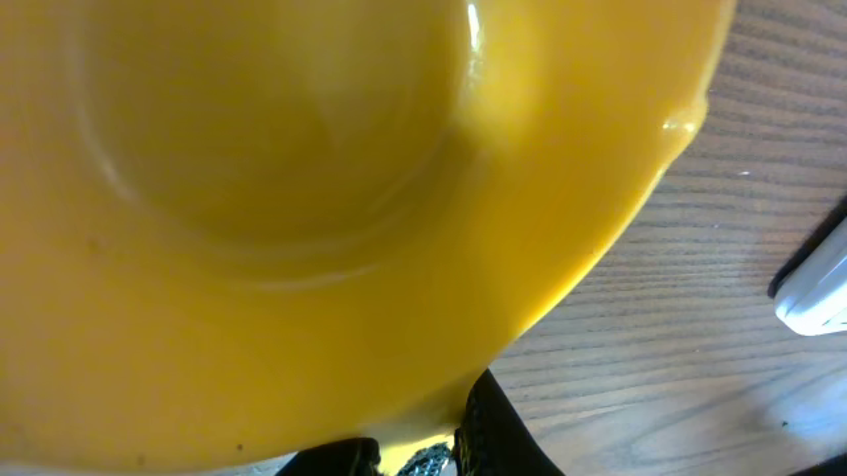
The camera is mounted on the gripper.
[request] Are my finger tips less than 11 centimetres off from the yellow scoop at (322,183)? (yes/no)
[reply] yes
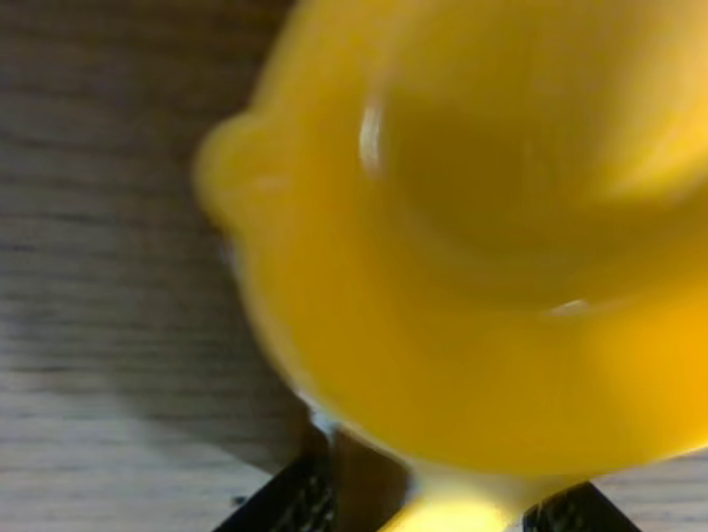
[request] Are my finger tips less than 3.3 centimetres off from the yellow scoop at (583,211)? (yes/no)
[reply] no
